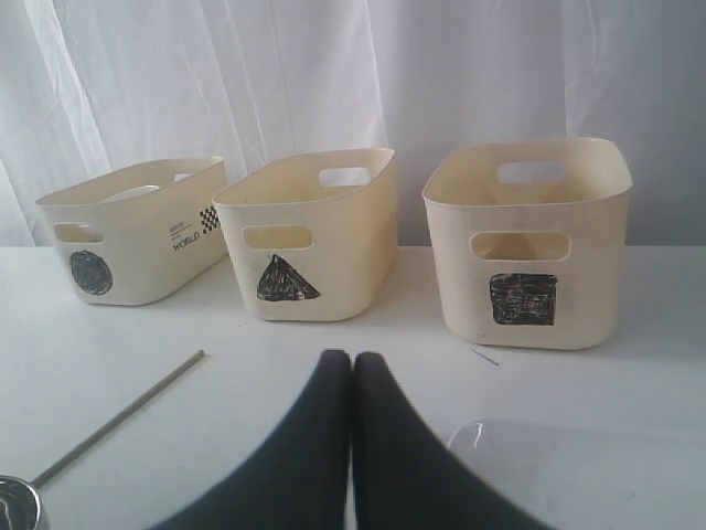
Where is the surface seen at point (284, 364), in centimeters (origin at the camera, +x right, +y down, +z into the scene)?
(-6.8, 12.4, 55.3)

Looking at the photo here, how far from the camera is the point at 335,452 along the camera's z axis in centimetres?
8.1

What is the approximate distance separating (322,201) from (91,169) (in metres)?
0.687

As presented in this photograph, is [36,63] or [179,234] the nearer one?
[179,234]

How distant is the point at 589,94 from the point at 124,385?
2.094ft

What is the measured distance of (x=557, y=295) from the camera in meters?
0.478

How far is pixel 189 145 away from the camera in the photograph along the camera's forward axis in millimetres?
936

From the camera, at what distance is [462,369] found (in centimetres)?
50.3

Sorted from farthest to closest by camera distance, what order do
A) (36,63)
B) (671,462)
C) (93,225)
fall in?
(36,63), (93,225), (671,462)

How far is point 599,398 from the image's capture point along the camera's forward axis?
0.439 metres

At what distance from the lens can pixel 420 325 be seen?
587 millimetres

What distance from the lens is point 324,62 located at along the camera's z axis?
31.12 inches

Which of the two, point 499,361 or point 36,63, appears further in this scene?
point 36,63

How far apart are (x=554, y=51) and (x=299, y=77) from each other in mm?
355

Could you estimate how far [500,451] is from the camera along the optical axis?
0.402 meters

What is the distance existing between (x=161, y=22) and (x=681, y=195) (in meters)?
0.788

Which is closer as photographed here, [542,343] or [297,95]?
[542,343]

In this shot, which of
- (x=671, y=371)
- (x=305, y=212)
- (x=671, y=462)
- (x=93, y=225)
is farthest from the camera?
(x=93, y=225)

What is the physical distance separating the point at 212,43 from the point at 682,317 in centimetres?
72.5

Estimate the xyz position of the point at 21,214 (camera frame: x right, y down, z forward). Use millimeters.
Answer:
(-702, -60, 1170)

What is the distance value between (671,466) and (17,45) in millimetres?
1140

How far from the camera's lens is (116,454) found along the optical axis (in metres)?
0.464

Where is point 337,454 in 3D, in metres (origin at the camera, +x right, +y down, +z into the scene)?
(-0.002, 0.031, 0.080)
